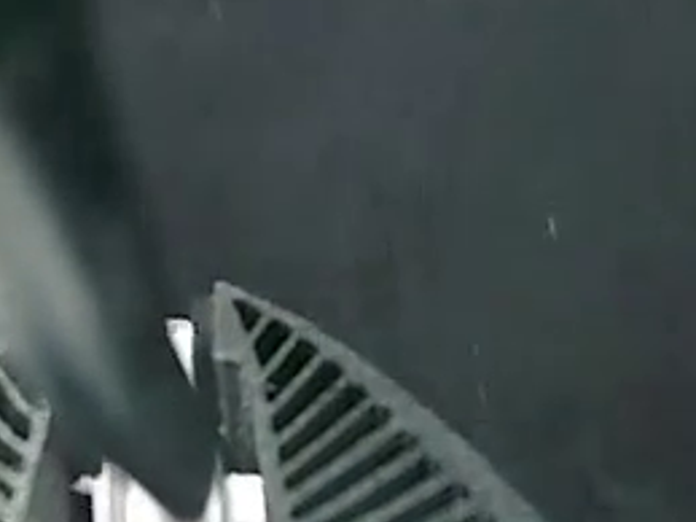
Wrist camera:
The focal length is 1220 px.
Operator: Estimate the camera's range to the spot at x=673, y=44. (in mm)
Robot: 223 mm
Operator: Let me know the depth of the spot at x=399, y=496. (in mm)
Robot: 99 mm
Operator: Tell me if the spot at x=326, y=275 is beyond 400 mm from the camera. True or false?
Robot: False
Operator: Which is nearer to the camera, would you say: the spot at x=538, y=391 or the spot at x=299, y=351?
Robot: The spot at x=299, y=351
